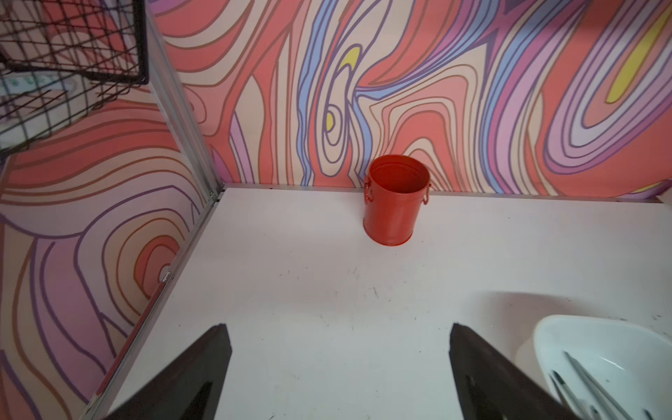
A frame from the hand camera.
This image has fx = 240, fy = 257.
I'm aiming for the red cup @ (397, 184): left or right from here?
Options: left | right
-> right
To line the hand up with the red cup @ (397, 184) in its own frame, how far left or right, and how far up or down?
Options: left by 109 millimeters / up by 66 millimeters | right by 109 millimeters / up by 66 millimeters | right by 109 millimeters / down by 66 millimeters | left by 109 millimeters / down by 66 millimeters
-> right by 109 millimeters / down by 66 millimeters
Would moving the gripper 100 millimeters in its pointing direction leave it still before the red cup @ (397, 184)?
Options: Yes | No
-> Yes
